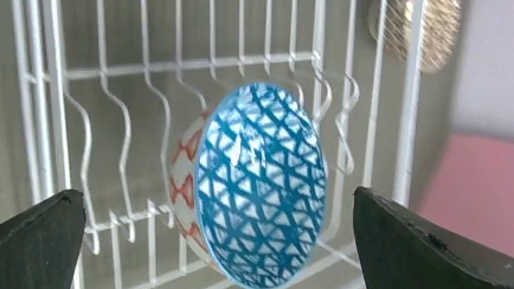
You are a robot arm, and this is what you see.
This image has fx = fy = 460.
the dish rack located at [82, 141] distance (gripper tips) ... 20 centimetres
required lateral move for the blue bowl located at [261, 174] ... right
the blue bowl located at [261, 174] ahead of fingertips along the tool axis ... 10 centimetres
